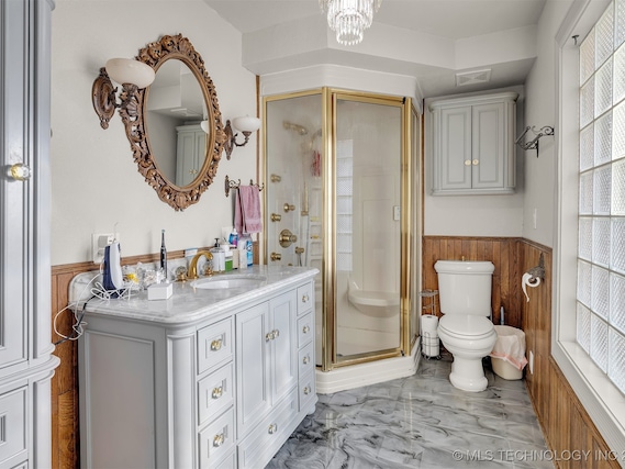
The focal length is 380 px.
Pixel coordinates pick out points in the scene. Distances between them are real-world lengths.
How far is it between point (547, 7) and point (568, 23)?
643mm

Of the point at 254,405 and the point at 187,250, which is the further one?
the point at 187,250

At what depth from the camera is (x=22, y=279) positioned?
35.4 inches

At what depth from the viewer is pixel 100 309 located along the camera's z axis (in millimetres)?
1383

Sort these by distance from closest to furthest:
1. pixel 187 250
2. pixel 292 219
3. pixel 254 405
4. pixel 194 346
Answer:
1. pixel 194 346
2. pixel 254 405
3. pixel 187 250
4. pixel 292 219

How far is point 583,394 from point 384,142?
2062 millimetres

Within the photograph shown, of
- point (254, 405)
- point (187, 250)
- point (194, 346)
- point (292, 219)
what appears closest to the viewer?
point (194, 346)

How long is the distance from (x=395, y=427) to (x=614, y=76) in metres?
1.99

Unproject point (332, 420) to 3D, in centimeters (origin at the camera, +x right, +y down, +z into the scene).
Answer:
(12, 113, 230)

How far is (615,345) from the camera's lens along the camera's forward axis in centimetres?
139

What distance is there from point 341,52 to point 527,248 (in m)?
1.91

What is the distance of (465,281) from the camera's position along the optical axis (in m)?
3.23

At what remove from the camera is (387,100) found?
113 inches

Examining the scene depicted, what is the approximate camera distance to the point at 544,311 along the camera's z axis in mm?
2155

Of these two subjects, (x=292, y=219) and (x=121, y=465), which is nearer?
(x=121, y=465)

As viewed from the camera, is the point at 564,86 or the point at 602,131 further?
the point at 564,86

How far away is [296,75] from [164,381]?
2238 millimetres

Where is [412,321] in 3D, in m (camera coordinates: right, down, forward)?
(0.83, 0.73, 3.18)

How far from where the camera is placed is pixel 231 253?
235 cm

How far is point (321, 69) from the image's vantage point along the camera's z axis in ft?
8.70

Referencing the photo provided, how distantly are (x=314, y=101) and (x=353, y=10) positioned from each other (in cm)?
132

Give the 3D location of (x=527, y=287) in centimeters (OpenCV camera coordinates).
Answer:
(151, 37, 270)

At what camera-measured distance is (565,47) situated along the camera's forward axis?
1.83 m
